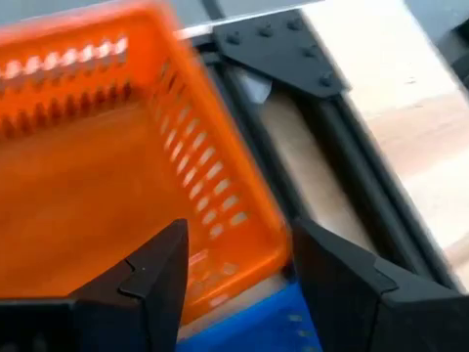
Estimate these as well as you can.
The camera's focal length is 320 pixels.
Question: Which way should the orange basket at (x=69, y=146) slide to reach the farther side edge of the photo, right or left?
Answer: right

Question: Which half of the frame is the better place to drop a tool that must not touch the part of the orange basket at (x=69, y=146), right or left?
Answer: right

